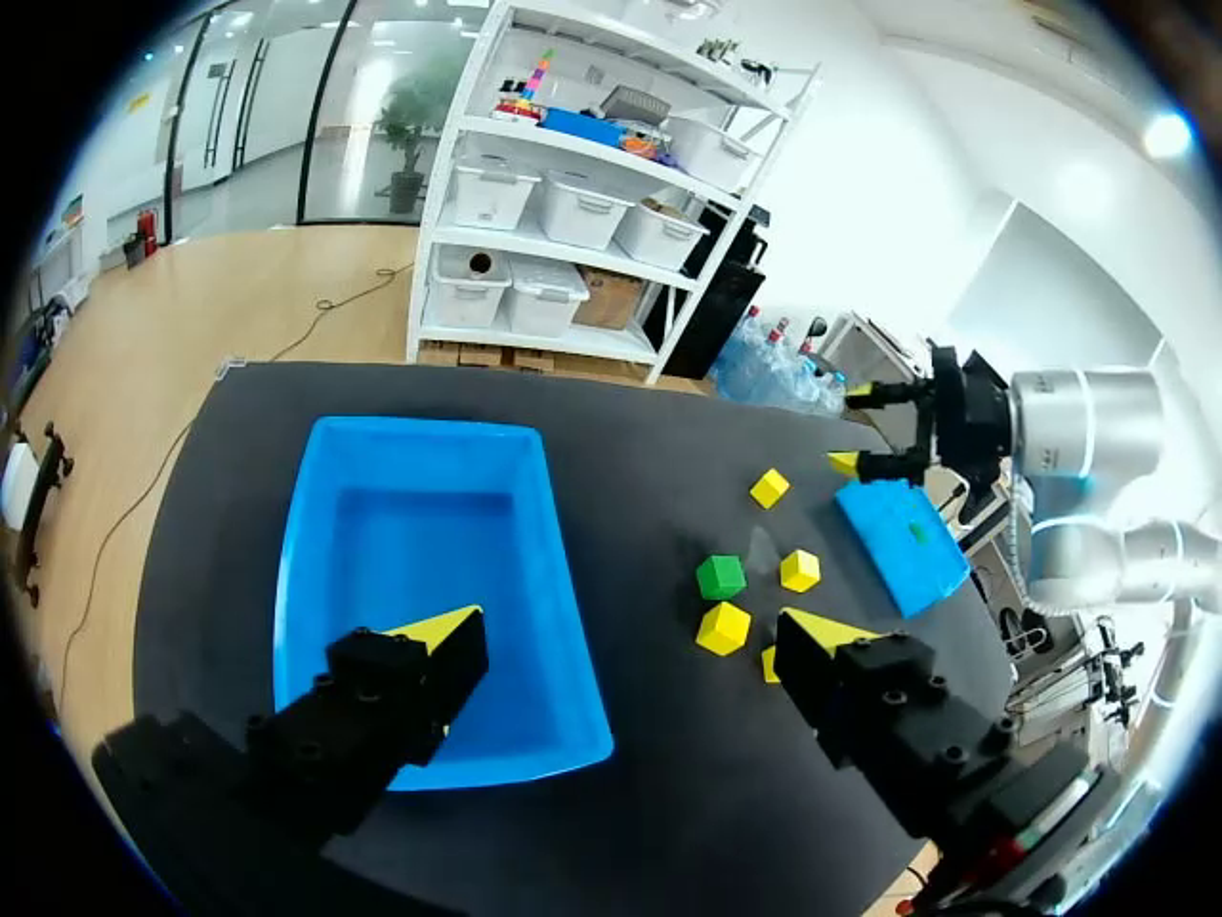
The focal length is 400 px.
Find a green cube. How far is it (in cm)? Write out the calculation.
Position in the image: (718, 577)
Edges: (697, 578), (745, 578)
Size in the image = 745 − 697 = 48 px
Actual size ≈ 4.3 cm
Distance from the camera = focal length × actual size / size in the image = 400 × 4.3 / 48 = 35.8 cm
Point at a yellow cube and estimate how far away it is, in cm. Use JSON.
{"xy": [722, 625], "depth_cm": 29.5}
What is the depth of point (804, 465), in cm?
56.9
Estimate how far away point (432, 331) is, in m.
1.339
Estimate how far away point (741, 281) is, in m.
1.716
